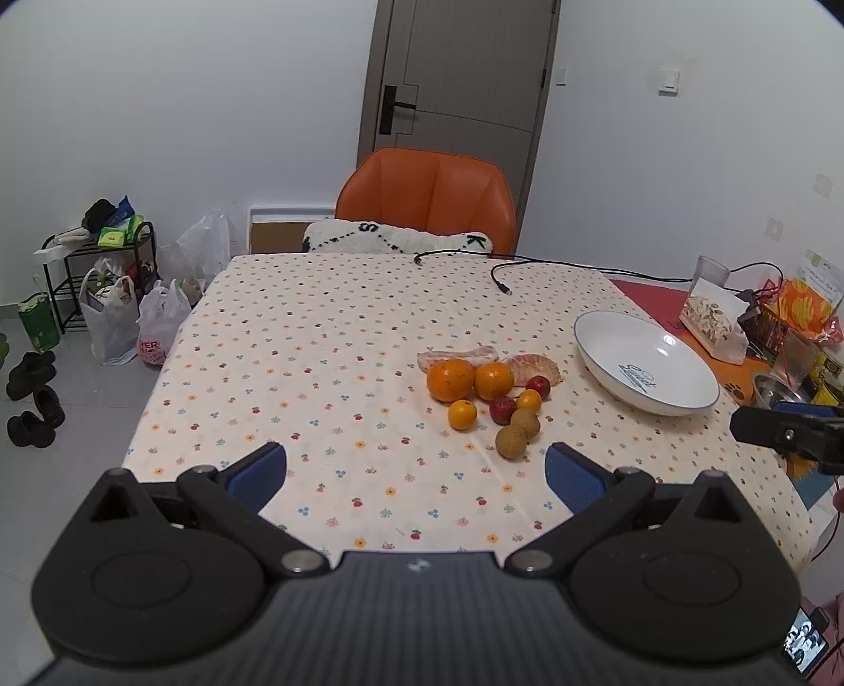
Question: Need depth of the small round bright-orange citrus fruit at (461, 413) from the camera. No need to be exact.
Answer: 32 centimetres.

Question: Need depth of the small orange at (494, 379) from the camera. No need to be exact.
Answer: 35 centimetres.

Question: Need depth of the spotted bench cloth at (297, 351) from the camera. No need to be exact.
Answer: 40 centimetres.

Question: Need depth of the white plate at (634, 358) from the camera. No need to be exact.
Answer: 46 centimetres.

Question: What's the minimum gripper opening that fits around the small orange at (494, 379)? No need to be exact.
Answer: 4 centimetres.

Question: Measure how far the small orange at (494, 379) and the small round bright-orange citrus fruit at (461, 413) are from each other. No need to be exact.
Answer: 5 centimetres.

